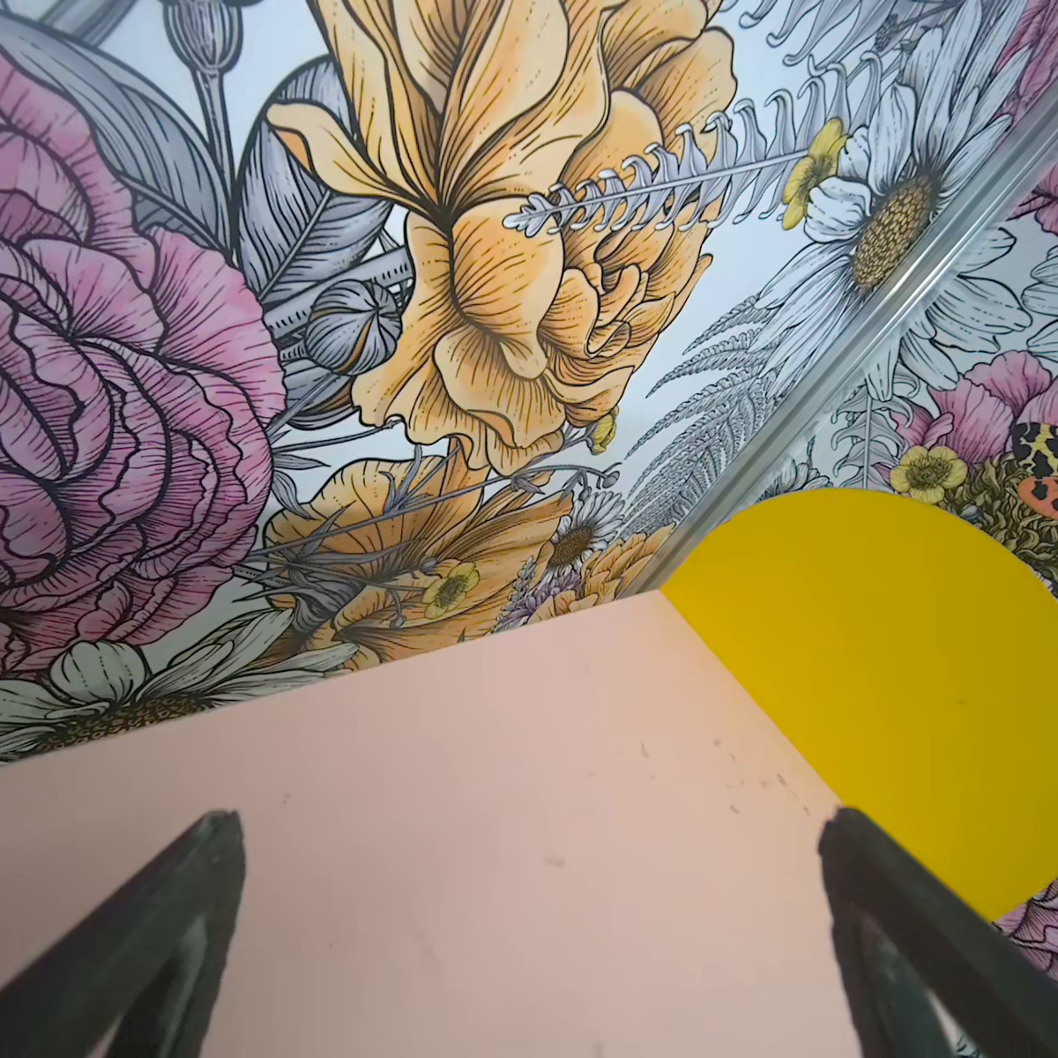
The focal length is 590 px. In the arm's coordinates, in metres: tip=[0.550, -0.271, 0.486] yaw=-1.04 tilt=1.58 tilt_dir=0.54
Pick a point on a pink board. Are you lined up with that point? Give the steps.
Pink board: pixel (443, 733)
Spot straight below the gripper: (362, 1039)
Error right in the image ~ 0.004 m
Error up in the image ~ 0.073 m
Image right, in the arm's axes = (cos(yaw), sin(yaw)) = (cos(-1.04), sin(-1.04)) = (0.506, -0.862)
Image up, in the arm's axes = (-sin(yaw), cos(yaw)) = (0.862, 0.506)
Move = error right * image right + error up * image up = 0.004 * (0.506, -0.862) + 0.073 * (0.862, 0.506) = (0.065, 0.033) m
Target = tip + move = (0.550, -0.271) + (0.065, 0.033) = (0.615, -0.238) m
Length of the move = sqrt(0.065**2 + 0.033**2) = 0.073 m
Lined up (within 0.02 m)? 0.073 >= 0.02, so no
